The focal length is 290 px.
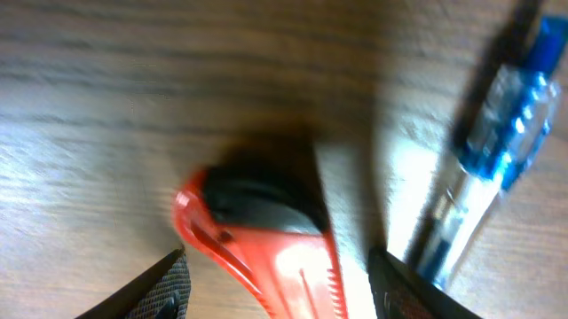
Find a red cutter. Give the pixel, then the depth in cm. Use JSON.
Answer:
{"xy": [293, 252], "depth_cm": 7.9}

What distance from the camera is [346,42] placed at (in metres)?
0.061

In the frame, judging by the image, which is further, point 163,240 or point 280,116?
point 163,240

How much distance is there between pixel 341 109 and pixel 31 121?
3.07 inches

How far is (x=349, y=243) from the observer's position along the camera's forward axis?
0.092m

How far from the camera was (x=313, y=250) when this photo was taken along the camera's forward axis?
8.0 cm

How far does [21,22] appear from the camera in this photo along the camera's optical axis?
2.38 inches

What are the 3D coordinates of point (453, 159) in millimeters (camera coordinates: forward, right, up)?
(75, 45, 0)

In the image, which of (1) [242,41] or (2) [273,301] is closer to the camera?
(1) [242,41]

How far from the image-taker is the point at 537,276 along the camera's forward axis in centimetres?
9.8

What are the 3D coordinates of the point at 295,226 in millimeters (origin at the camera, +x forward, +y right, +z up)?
(75, 4, -18)

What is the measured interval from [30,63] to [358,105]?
76 mm

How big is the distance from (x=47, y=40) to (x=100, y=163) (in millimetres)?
32

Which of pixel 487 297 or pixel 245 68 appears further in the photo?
pixel 487 297

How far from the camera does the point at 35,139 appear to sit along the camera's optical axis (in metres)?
0.075

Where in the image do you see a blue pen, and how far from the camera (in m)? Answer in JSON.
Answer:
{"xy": [484, 151], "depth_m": 0.066}

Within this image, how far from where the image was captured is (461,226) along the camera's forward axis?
7.8 centimetres

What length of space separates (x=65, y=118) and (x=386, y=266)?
94 mm

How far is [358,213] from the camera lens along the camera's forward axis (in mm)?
85
